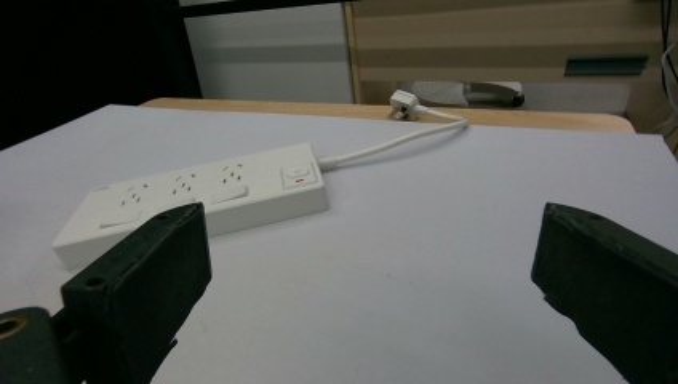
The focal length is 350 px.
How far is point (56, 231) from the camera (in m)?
0.319
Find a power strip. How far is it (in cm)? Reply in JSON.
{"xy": [258, 189], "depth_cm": 28.5}
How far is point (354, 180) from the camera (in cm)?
32.4
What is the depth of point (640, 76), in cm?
112.1
